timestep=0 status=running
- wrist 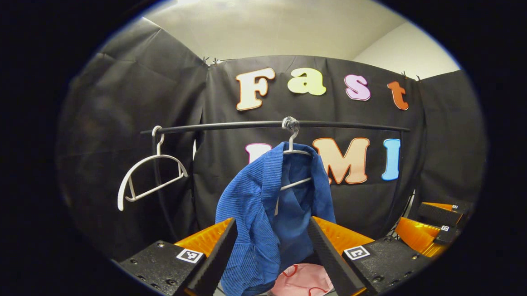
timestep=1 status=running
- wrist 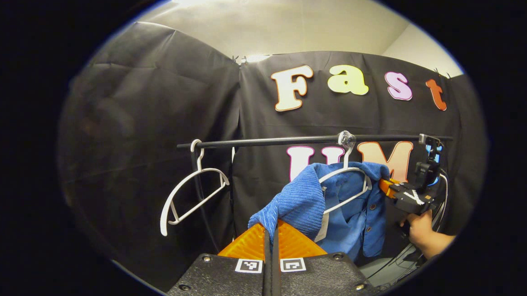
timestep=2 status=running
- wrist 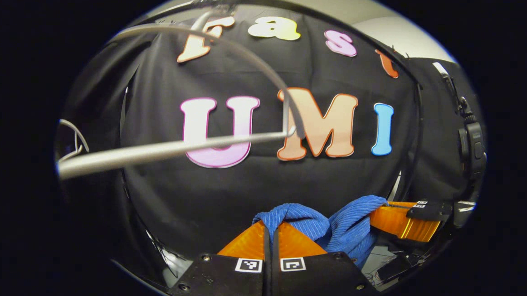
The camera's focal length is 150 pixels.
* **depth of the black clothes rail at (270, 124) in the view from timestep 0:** 34 centimetres
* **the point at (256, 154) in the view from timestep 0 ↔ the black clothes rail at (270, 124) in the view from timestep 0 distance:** 50 centimetres
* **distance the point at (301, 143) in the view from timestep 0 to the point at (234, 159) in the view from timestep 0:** 40 centimetres
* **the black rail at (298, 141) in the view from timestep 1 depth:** 31 centimetres
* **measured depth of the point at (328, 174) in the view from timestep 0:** 70 centimetres
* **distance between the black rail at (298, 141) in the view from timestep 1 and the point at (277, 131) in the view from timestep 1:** 56 centimetres
